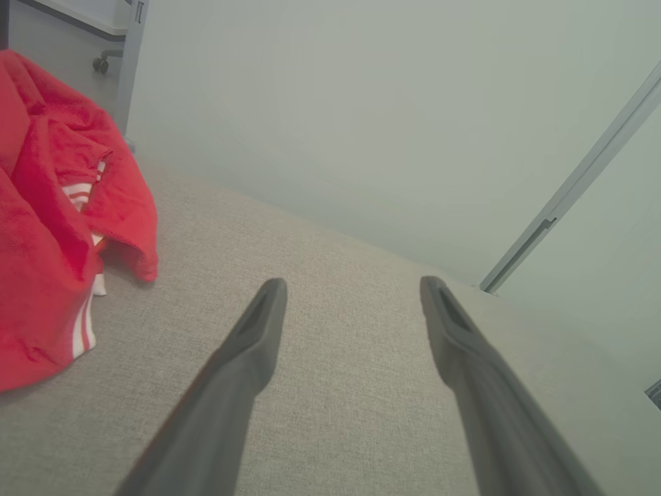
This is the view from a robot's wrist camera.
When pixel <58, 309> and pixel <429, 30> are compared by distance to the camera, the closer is pixel <58, 309>.
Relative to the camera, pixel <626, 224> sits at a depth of 84 centimeters.
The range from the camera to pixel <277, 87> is 71 centimeters.
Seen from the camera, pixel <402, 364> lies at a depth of 32 centimeters.
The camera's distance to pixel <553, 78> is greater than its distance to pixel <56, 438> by 51 centimeters.
